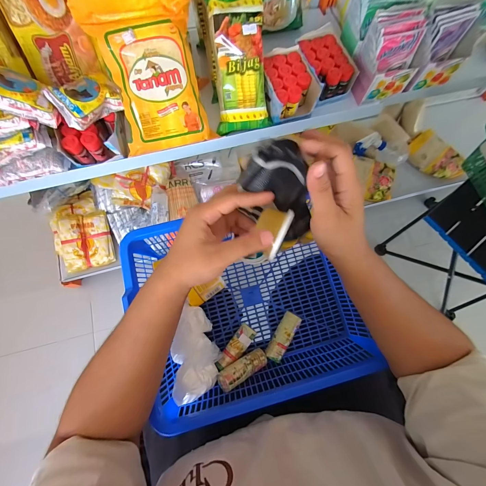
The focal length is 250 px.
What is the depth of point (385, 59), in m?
0.392
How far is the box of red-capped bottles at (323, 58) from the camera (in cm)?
45.6
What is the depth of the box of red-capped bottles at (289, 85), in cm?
44.9
